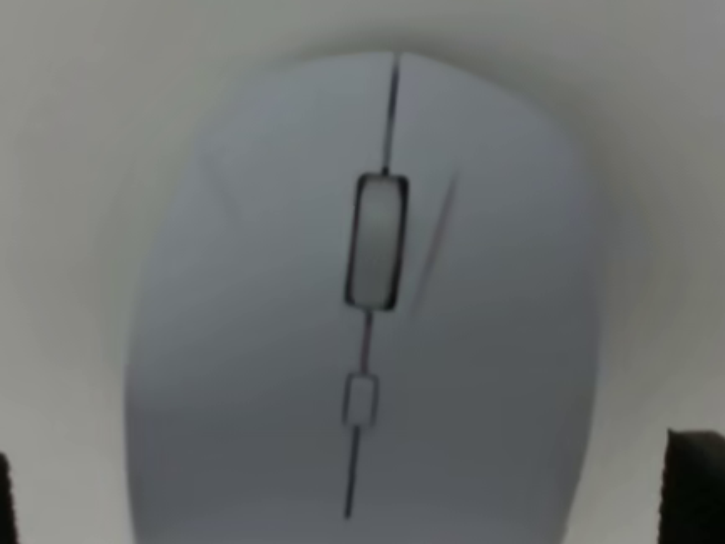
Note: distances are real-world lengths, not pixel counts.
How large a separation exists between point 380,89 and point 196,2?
3.1 centimetres

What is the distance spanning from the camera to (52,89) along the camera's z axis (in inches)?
5.64

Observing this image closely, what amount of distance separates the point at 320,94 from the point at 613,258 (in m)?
0.052

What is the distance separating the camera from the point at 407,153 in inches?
5.08

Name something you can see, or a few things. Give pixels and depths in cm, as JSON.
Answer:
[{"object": "mouse", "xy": [364, 350], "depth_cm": 12.6}]

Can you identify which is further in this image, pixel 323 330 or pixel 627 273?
pixel 627 273

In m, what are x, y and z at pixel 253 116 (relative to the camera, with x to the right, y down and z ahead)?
(-0.014, -0.020, 0.132)

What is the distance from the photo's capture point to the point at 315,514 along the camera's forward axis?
128 mm

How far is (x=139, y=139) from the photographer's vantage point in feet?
0.478

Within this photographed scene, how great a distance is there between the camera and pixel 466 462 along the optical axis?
0.420 feet

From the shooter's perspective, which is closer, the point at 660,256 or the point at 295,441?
the point at 295,441

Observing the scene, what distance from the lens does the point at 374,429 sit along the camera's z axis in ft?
0.415

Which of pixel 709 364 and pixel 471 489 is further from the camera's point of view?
pixel 709 364

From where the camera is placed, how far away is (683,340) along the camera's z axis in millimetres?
157

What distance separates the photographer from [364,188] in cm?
12.7

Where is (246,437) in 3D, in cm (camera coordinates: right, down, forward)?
(-1.4, 2.1, 12.7)

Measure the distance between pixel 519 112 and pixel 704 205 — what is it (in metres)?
0.034

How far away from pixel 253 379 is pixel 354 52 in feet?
0.160
